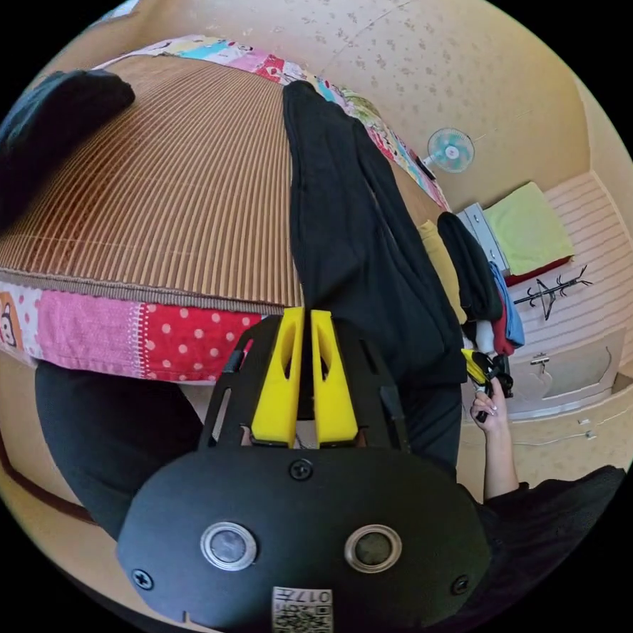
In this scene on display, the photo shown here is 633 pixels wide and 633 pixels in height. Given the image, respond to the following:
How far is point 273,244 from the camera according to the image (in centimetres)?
24.6

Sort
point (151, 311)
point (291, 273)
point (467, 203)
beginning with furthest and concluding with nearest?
point (467, 203)
point (291, 273)
point (151, 311)

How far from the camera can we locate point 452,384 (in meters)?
0.444

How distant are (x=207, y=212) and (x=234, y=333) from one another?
154 millimetres

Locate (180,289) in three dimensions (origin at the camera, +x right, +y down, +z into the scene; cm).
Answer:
(-13.5, -2.7, 17.1)

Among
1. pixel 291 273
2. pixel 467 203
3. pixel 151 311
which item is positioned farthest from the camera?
pixel 467 203

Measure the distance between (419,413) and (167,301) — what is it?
1.769 feet

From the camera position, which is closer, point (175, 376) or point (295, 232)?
point (175, 376)

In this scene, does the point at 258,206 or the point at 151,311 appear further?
the point at 258,206

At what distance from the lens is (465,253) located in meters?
0.550

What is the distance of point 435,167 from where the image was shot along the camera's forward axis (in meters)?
1.204

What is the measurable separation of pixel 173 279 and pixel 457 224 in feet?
2.633

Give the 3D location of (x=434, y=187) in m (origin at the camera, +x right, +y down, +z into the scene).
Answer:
(0.901, -0.970, 1.185)

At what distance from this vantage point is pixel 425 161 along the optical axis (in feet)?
4.019

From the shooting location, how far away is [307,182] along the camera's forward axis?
30.7cm

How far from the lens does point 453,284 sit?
56.0 centimetres

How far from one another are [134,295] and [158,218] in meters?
0.096

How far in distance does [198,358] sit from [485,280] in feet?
2.549

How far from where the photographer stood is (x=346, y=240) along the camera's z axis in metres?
0.310

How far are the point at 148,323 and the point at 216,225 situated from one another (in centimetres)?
13.5

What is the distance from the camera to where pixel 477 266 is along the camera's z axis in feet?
1.760

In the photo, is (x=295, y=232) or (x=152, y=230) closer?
(x=152, y=230)

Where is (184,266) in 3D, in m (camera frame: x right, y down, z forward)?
(-0.137, -0.052, 0.178)
